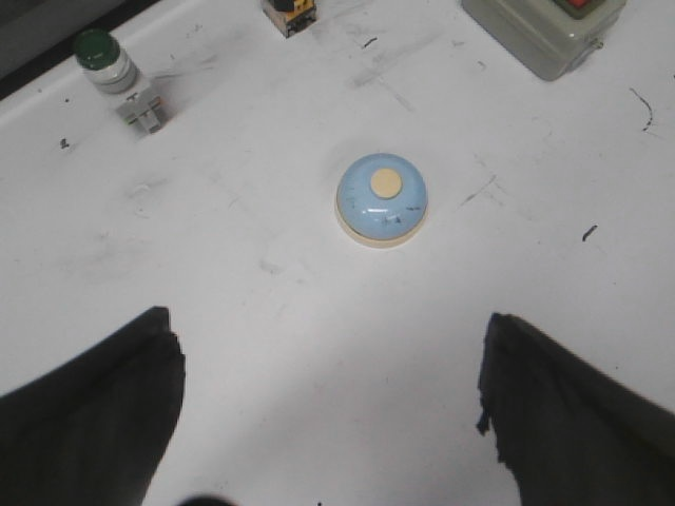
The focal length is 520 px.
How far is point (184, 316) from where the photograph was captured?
33.5 cm

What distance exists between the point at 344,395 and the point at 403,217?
0.116 metres

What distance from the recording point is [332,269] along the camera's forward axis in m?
0.345

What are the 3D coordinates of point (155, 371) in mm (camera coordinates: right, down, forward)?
(-34, 26, 96)

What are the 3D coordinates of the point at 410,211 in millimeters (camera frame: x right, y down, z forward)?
(46, -11, 324)

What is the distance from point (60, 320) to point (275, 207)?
15.5 cm

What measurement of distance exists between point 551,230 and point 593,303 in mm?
54

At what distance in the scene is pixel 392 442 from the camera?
31.3 cm

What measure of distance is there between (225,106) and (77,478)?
0.334m

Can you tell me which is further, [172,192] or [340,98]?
[340,98]

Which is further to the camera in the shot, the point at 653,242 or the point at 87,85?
the point at 87,85

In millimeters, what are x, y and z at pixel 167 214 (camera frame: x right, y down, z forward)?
(-117, -10, 356)

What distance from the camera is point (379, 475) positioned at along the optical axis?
30.7cm

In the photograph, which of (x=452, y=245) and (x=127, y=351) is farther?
(x=452, y=245)

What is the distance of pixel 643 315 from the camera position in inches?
13.20

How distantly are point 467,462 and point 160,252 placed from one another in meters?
0.234

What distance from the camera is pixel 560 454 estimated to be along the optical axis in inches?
3.28

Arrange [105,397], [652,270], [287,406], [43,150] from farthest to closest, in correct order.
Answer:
1. [43,150]
2. [652,270]
3. [287,406]
4. [105,397]

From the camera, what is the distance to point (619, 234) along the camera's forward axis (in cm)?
35.2

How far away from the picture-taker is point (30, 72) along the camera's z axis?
0.386m

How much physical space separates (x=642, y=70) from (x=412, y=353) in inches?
10.83

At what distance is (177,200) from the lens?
359 millimetres

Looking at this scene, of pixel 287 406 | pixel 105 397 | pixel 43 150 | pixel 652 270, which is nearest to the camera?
pixel 105 397
